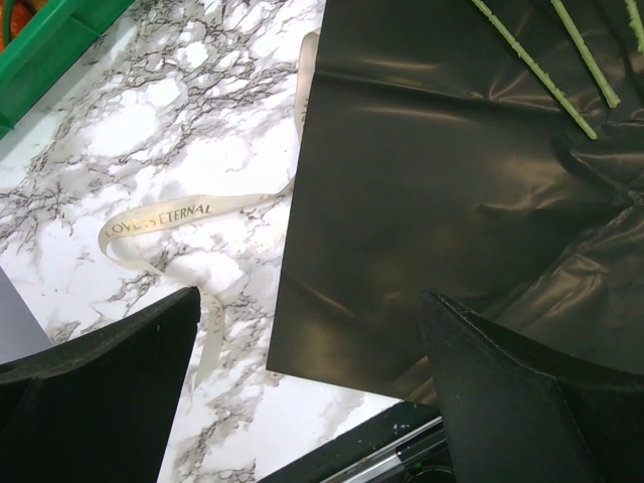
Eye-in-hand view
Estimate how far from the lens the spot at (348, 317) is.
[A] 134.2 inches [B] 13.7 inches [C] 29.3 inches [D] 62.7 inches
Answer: B
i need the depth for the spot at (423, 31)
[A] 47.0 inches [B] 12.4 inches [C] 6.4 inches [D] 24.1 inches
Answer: B
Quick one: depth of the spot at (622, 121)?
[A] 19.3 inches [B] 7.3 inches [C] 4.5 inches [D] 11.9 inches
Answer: D
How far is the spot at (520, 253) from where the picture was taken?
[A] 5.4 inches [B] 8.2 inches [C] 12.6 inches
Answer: C
